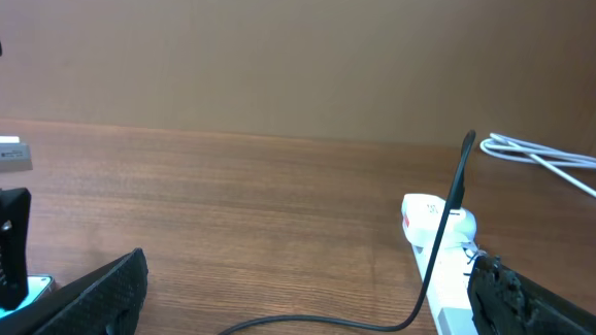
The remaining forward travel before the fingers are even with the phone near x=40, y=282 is 14.6 centimetres.
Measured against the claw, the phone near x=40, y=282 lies left.
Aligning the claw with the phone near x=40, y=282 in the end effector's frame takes 24.1 centimetres to the left and 16.1 centimetres down.
